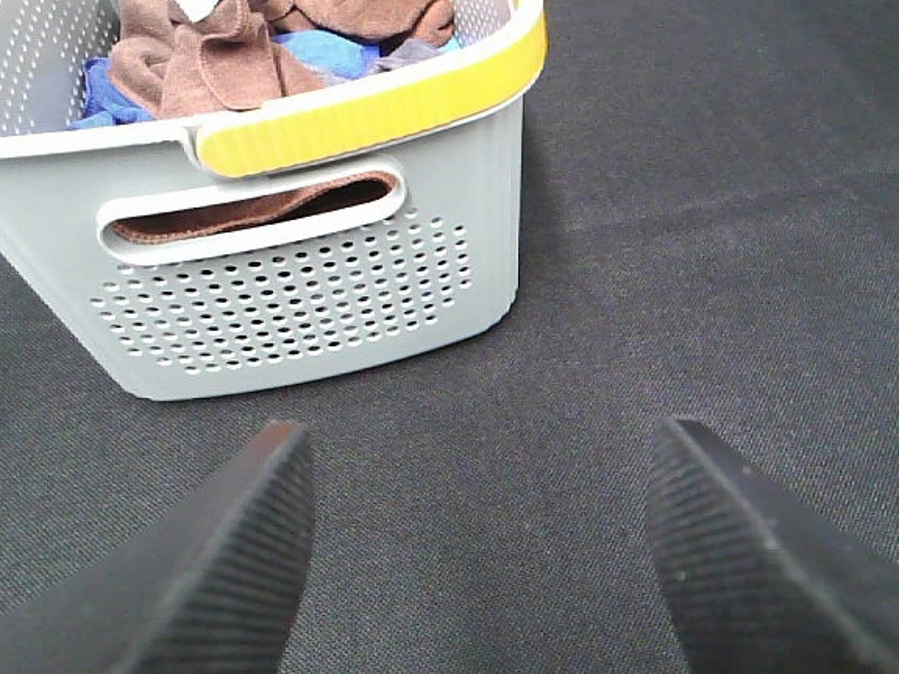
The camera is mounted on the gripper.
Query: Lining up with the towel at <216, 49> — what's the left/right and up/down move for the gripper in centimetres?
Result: Approximately 13.9 centimetres to the left and 3.6 centimetres up.
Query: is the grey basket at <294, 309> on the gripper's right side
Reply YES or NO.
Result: NO
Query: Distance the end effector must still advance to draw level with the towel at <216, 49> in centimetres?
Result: 34.5 centimetres in the pointing direction.
